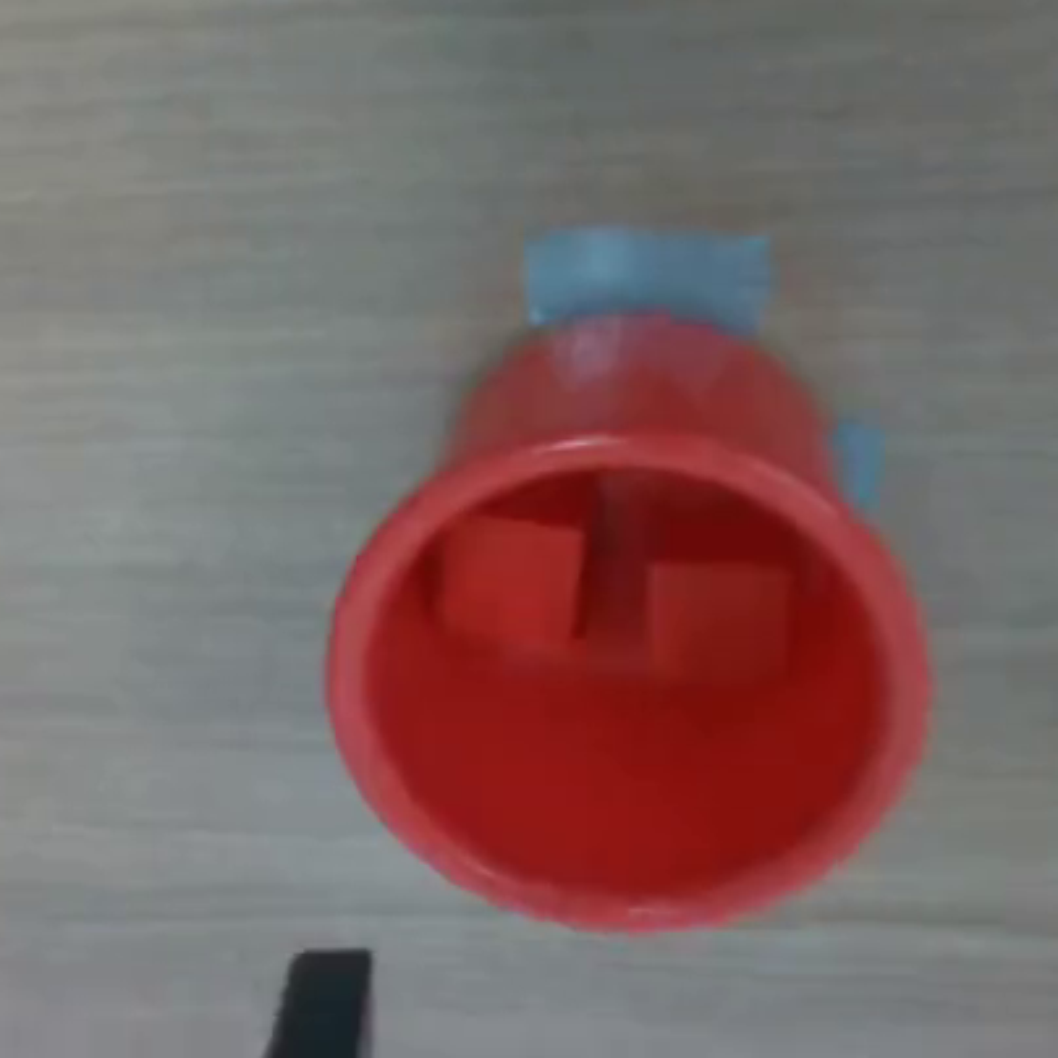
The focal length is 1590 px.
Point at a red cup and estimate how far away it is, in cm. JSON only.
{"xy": [629, 679], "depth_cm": 32.2}
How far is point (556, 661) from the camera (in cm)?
32.3
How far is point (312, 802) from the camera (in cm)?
36.1
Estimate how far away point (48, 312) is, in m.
0.311
